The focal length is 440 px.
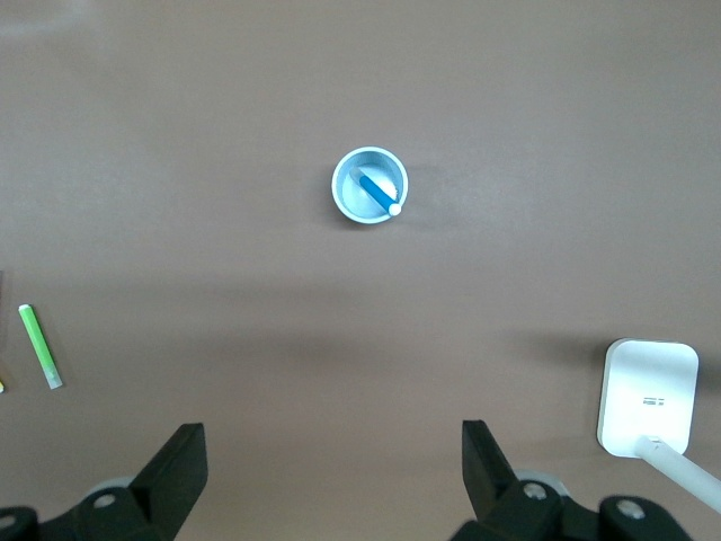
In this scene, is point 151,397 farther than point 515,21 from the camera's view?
Yes

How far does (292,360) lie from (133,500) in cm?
53.7

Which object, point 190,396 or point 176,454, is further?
point 190,396

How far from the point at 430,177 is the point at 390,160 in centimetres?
10.1

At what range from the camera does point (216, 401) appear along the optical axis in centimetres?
64.9

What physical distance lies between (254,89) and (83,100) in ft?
0.812

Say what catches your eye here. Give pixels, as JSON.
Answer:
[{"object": "pale blue see-through cup", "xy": [371, 187]}]

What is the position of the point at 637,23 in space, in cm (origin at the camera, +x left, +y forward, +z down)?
(-36.2, 57.1, -33.0)

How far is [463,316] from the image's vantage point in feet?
2.031

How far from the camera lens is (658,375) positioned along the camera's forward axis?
0.601 metres

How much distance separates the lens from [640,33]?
572 millimetres

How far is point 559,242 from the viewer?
0.603 metres

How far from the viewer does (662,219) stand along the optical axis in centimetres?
59.3

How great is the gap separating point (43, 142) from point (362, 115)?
0.463 metres

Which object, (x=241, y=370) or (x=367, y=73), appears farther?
(x=241, y=370)

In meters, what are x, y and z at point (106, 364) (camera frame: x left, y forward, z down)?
(0.387, 0.651, 0.139)

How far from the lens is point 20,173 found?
63.0cm

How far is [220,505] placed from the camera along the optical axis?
66.4cm
